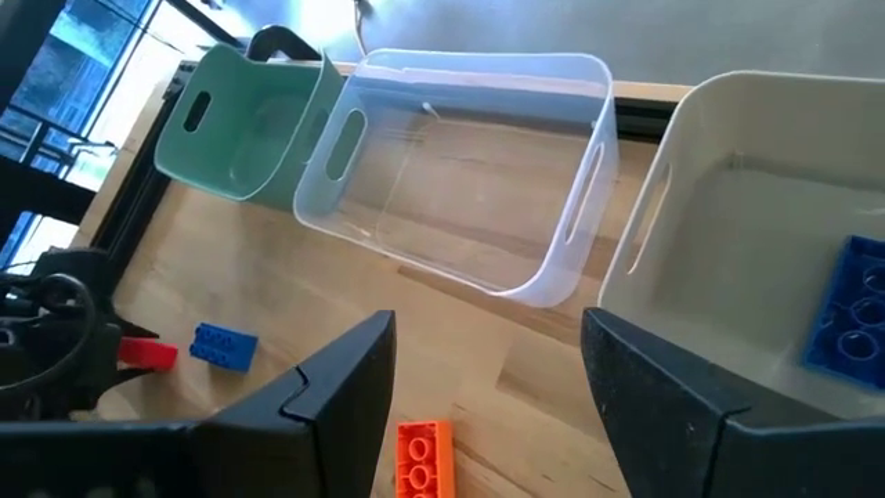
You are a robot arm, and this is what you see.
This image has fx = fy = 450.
Splitting the image with a vertical line between the orange block at (425,454) and the blue brick at (223,346), is the orange block at (425,454) in the left or right part?
right
If the frame were rotated by one half-turn, where would the orange block at (425,454) sit relative to the blue brick at (223,346), left or right?
left
